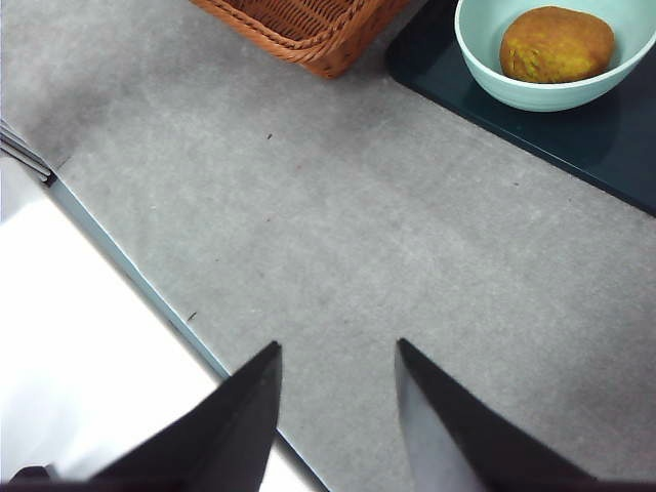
Input: Left or right of the gripper: the golden oval fruit at (557, 44)?
Output: right
Input: Relative to the claw's center line in the wrist camera, how far up or down is the golden oval fruit at (557, 44)? In inches, please. Leave out the unit. Positive means up.
Output: +3.3
Input: how far is the golden oval fruit at (557, 44) in front of gripper along the direction its pointing
In inches, please. Leave out the unit.
Output: 8.4
